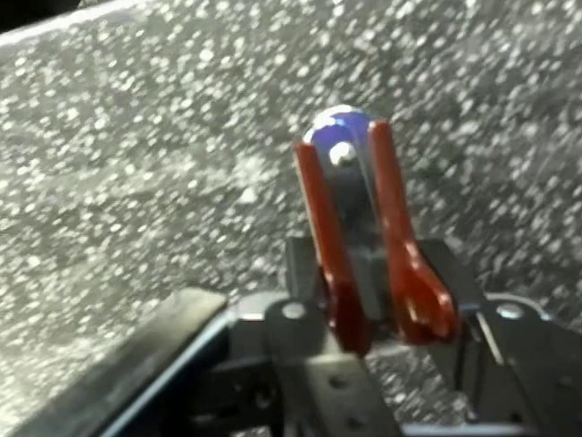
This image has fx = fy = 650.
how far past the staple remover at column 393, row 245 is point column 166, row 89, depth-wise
by 3.5 cm

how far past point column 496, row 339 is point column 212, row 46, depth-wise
by 7.1 cm

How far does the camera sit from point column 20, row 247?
Maybe 22.1 cm.

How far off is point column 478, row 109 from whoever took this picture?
It's about 19.3 cm away.

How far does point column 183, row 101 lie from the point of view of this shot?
It's about 19.7 cm away.

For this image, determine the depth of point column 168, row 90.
Roughly 19.6 cm.

